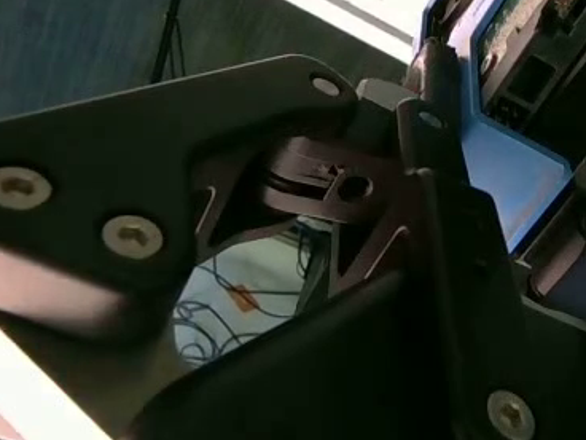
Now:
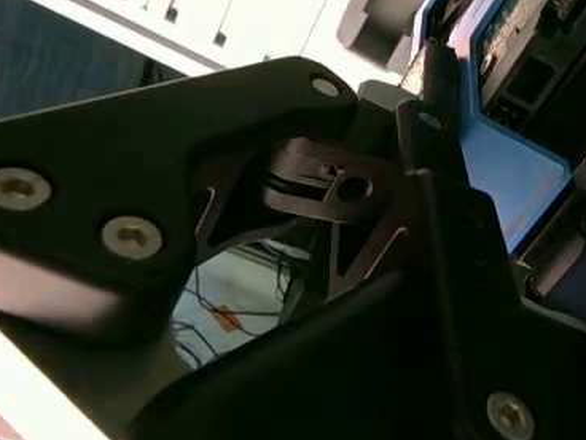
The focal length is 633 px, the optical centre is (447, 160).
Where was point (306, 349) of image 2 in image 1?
on the gripper
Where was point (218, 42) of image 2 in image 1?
out of view
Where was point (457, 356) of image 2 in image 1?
on the gripper
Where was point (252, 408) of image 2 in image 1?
on the gripper
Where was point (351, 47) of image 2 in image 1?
out of view
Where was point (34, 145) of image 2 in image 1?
on the gripper
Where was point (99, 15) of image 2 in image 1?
out of view
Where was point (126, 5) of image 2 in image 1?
out of view
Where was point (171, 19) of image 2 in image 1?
out of view
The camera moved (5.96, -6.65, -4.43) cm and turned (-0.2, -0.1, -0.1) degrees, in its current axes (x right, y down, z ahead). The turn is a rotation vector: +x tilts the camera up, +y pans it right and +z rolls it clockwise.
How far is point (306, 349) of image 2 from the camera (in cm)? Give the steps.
Match in image 1: it moves with the camera, so can't triangulate
Estimated depth ~ 6.9 cm
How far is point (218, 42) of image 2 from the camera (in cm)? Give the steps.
Match in image 1: out of view, so can't triangulate
Estimated depth ~ 49.3 cm
